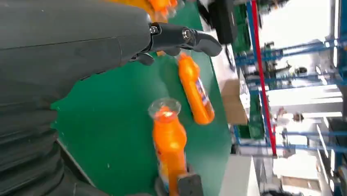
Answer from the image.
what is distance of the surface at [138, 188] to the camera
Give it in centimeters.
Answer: 38.0 cm
